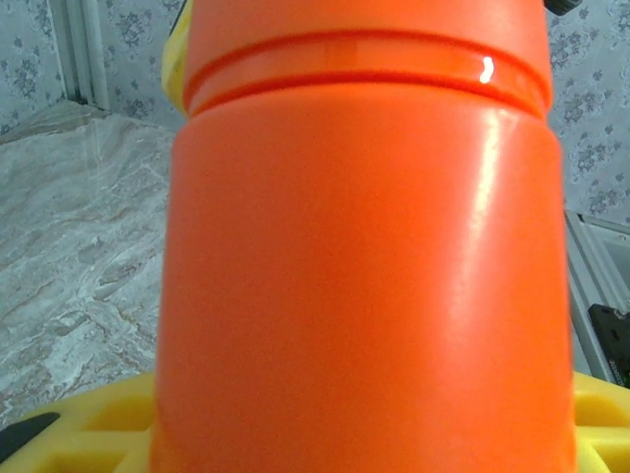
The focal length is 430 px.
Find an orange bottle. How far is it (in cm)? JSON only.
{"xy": [365, 315], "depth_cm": 4.6}
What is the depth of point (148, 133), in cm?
57.8
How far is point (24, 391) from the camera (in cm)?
29.7
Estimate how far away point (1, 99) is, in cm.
52.0
